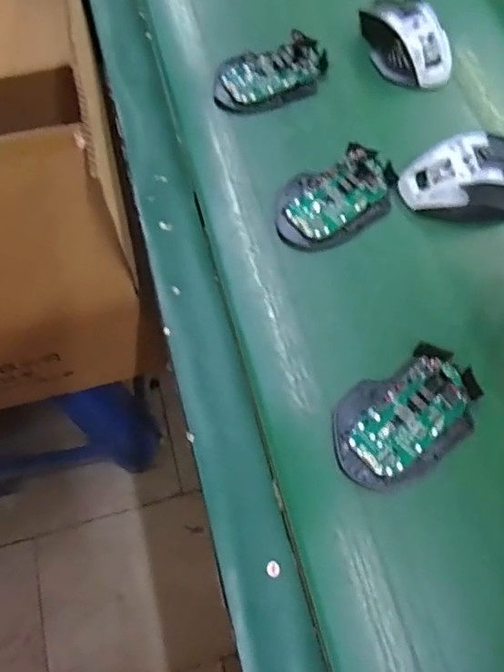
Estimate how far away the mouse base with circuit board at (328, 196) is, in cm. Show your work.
Edges: (278, 235), (391, 165)
Physical size: about 11.5 cm
Size in the image = sqrt((391 - 278)^2 + (235 - 165)^2) = 133 px
Focal length: about 540 px
Distance from the camera = focal length * physical size / size in the image = 540 * 11.5 / 133 = 46.7 cm
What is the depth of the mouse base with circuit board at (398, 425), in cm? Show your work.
Edges: (338, 464), (474, 375)
Physical size: about 11.7 cm
Size in the image = sqrt((474 - 338)^2 + (464 - 375)^2) = 163 px
Distance from the camera = focal length * physical size / size in the image = 540 * 11.7 / 163 = 38.8 cm
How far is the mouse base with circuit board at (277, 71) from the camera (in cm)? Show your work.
Edges: (215, 101), (326, 51)
Physical size: about 12.0 cm
Size in the image = sqrt((326 - 215)^2 + (101 - 51)^2) = 122 px
Distance from the camera = focal length * physical size / size in the image = 540 * 12.0 / 122 = 53.1 cm
